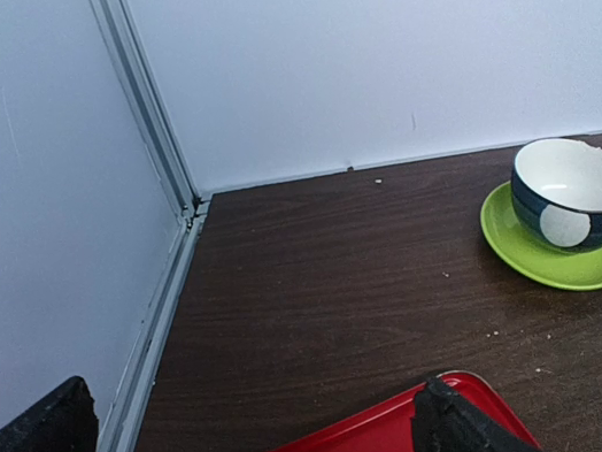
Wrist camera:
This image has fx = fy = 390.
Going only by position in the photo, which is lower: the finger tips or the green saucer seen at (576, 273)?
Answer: The finger tips.
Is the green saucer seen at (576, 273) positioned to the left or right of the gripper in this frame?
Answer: Right.
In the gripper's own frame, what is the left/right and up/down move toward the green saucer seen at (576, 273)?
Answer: 25.5 cm to the right; 5.6 cm down.
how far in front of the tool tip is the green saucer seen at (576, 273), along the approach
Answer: 12.5 cm.
